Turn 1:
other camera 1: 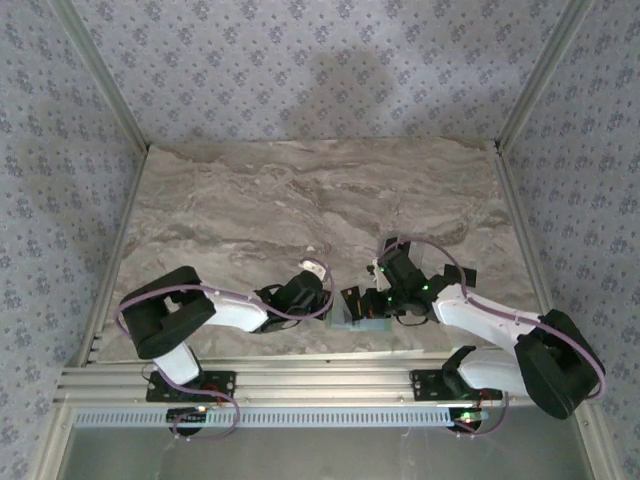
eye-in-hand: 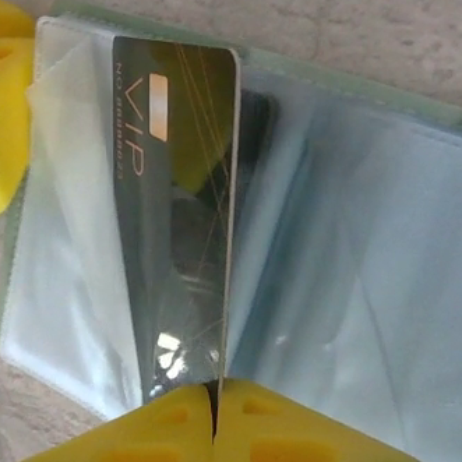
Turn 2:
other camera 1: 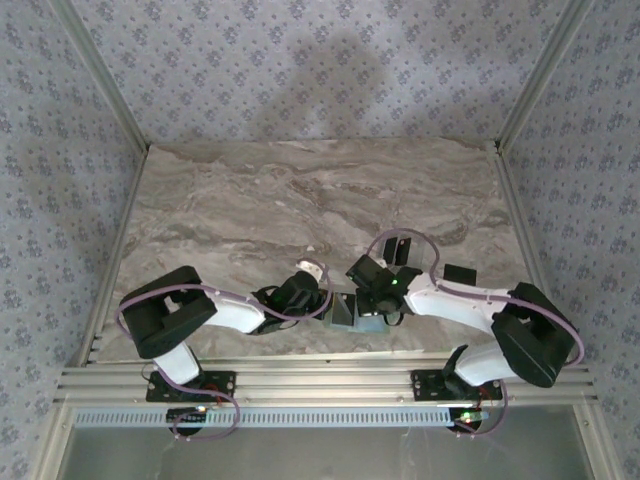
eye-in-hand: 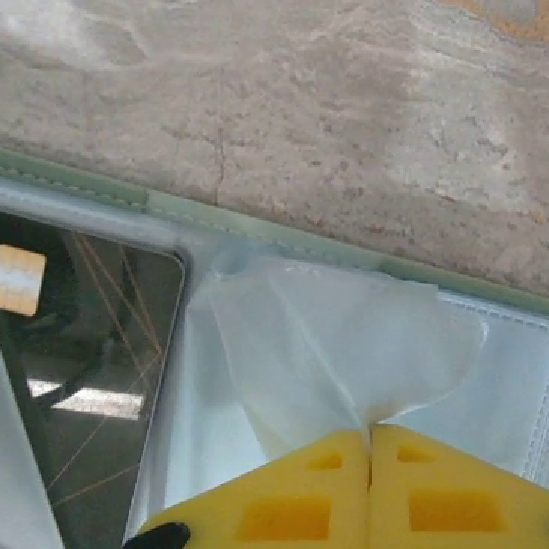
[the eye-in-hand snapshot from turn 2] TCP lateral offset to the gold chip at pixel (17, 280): 6.0 cm to the left.
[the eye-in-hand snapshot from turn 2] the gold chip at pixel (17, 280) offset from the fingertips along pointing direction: 1.7 cm.
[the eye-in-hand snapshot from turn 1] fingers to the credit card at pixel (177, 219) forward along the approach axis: 3.0 cm.
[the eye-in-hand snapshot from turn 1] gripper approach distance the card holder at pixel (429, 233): 2.1 cm.
